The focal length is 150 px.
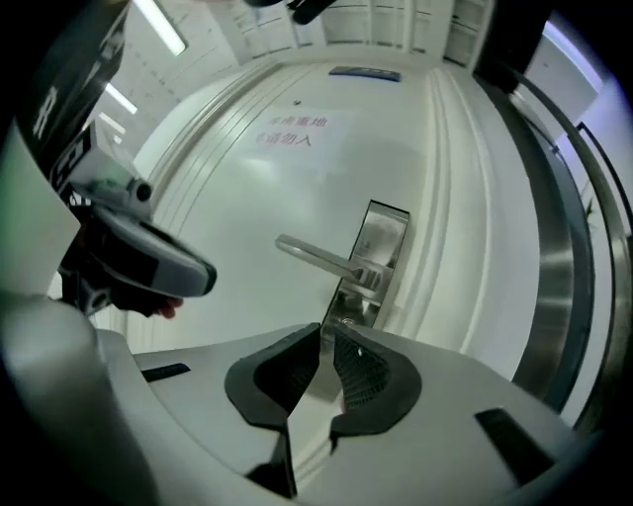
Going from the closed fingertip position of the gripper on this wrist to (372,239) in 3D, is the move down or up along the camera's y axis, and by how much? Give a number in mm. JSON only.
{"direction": "up", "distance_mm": 70}

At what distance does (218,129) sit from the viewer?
1.300 feet

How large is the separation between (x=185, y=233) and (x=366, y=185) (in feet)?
1.40

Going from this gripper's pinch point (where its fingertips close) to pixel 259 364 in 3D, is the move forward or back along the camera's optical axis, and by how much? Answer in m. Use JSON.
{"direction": "back", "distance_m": 0.050}

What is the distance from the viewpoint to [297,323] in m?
0.21

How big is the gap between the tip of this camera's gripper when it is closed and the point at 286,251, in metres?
0.09

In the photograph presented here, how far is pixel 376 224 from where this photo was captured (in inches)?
8.80

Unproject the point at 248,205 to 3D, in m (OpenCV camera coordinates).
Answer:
(-0.143, -0.094, 0.281)

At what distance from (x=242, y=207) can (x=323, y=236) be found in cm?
18.3

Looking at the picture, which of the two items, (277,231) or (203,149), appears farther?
(203,149)

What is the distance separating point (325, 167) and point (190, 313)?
1.370 ft

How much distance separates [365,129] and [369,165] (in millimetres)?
119

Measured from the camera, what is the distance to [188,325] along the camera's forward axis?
0.24 m

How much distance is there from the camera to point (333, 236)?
0.24 m

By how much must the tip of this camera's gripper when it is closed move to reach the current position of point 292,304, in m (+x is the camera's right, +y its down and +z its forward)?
(-0.034, 0.031, 0.117)

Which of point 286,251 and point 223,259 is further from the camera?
point 223,259

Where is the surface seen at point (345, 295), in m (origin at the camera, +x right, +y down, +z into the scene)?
(0.037, 0.061, 0.201)

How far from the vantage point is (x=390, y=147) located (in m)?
0.26

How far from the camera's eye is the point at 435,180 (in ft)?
0.65

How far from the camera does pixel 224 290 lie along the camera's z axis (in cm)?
24.8

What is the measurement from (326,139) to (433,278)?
0.34 metres

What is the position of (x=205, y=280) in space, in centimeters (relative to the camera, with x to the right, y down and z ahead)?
(-7.6, 2.0, 8.5)

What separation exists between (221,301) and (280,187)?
9.82 inches

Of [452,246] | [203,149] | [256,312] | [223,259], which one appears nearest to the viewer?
[452,246]

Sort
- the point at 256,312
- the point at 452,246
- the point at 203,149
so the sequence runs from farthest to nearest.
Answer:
the point at 203,149
the point at 256,312
the point at 452,246

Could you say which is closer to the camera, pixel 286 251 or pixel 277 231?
pixel 286 251

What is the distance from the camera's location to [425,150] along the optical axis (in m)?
0.24
